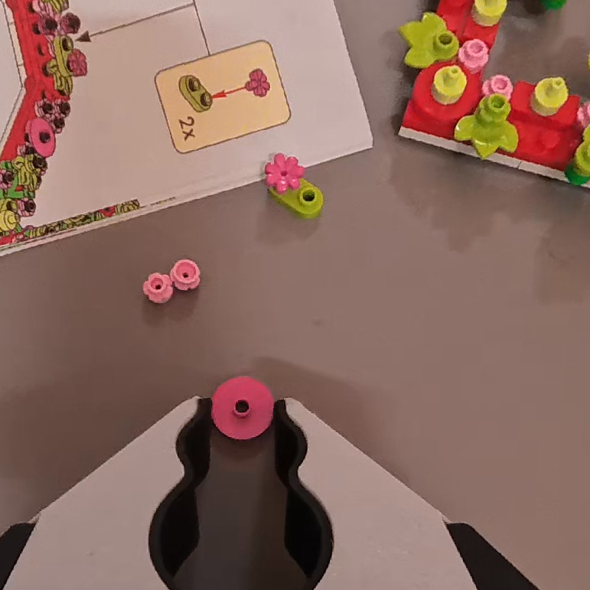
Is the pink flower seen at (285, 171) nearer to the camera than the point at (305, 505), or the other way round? The closer one is the point at (305, 505).
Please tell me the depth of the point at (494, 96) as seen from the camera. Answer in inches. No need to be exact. The point at (494, 96) sits about 7 inches away.
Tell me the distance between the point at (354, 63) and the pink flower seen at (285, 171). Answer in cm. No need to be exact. Roughly 4 centimetres.
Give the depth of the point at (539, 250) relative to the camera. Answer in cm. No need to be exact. Its depth is about 17 centimetres.
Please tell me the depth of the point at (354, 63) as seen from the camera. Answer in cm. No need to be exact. Its depth is about 20 centimetres.
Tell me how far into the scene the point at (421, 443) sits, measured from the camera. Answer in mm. I'd estimate 153 millimetres.
